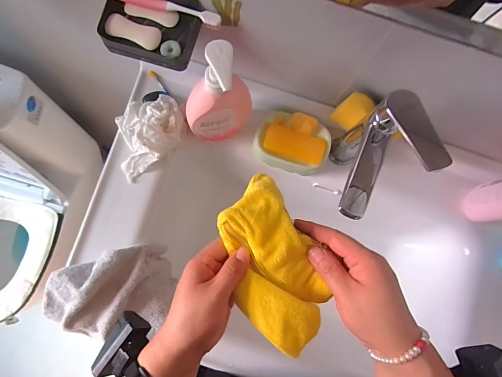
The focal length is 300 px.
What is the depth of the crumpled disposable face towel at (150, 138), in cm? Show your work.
Endpoints: (121, 165), (183, 115)
Actual span: about 14.0 cm
Span in the image = sqrt((183 - 121)^2 + (165 - 115)^2) = 80 px
Depth = focal length * actual span / span in the image = 300 * 14.0 / 80 = 52.5 cm
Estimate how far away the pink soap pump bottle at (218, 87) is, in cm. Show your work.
Endpoints: (231, 43), (198, 138)
Actual span: about 14.8 cm
Span in the image = sqrt((231 - 198)^2 + (138 - 43)^2) = 101 px
Depth = focal length * actual span / span in the image = 300 * 14.8 / 101 = 44.0 cm
